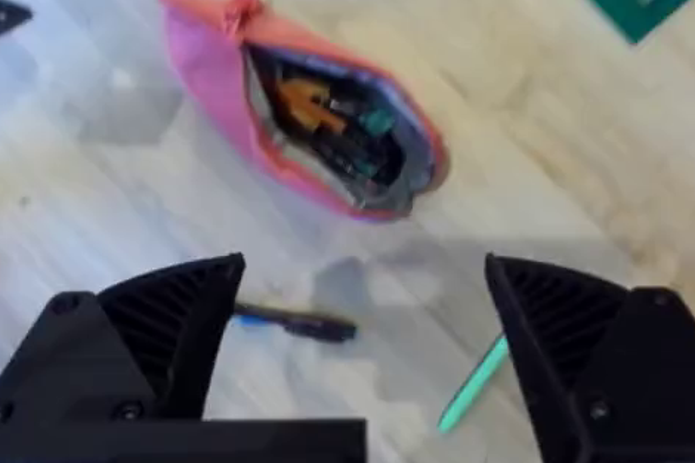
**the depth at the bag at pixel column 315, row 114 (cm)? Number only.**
37.6

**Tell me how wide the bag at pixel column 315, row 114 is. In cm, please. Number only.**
8.9

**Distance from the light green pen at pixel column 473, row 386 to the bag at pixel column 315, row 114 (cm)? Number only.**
22.7

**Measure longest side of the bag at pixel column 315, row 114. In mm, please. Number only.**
218

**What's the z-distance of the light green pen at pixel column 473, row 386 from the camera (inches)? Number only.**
15.6

